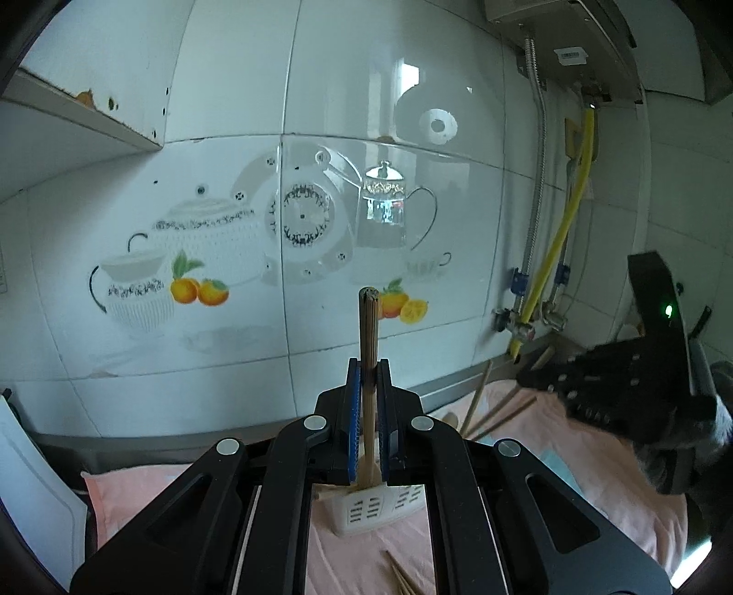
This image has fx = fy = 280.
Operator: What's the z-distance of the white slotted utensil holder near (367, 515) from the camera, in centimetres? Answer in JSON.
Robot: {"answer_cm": 27.4}
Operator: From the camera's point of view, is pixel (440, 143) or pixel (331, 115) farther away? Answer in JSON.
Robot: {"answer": "pixel (440, 143)"}
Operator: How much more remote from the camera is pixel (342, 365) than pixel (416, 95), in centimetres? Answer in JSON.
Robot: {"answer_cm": 9.2}
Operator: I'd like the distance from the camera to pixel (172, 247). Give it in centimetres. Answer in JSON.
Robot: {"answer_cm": 22.9}
